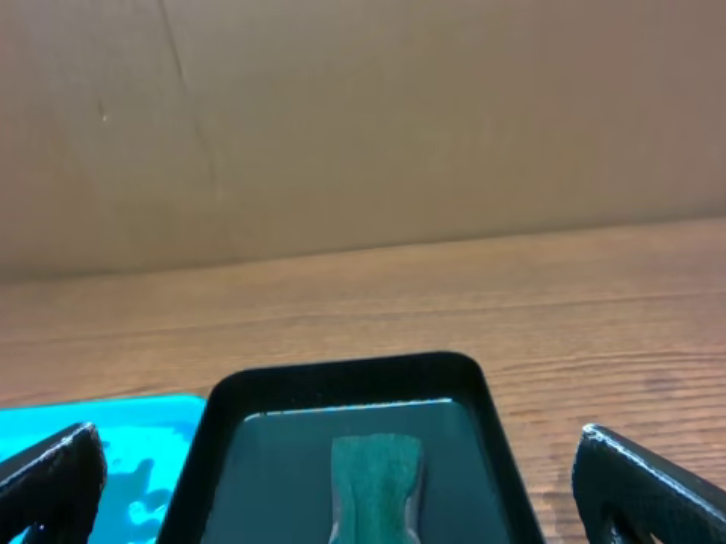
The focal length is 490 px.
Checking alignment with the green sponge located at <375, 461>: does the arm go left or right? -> right
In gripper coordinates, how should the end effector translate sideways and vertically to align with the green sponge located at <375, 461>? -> Shift 2.2 centimeters to the right and 15.0 centimeters down.
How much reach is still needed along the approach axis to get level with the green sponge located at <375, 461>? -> 14.3 centimeters from the fingertips.
